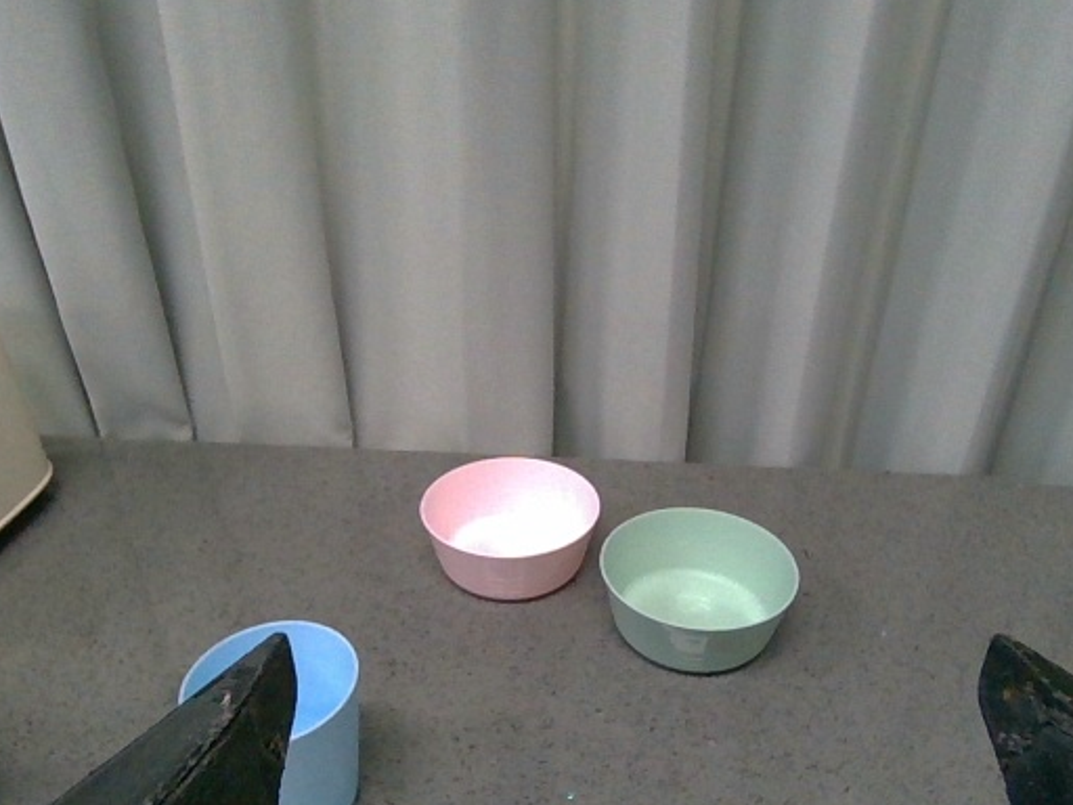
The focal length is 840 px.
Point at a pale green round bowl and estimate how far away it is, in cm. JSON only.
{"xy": [703, 583], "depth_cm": 55.2}
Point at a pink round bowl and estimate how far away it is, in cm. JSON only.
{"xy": [512, 520], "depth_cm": 61.2}
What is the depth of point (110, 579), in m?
0.564
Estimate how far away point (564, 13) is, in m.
0.558
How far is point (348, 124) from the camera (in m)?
0.591
